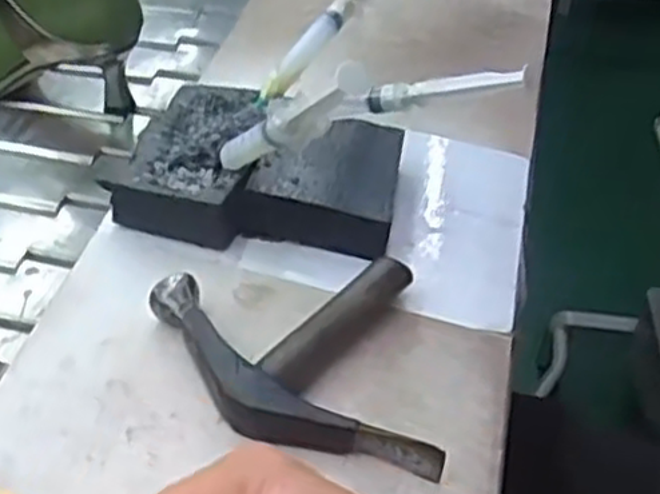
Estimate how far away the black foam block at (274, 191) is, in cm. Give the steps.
Opposite edges: (131, 153), (392, 218)
Actual size ≈ 16.9 cm
Apparent size = √((392 − 131)² + (218 − 153)²) = 269 px
Focal length ≈ 880 px
Distance = focal length × actual size ÷ apparent size = 880 × 16.9 ÷ 269 = 55.3 cm
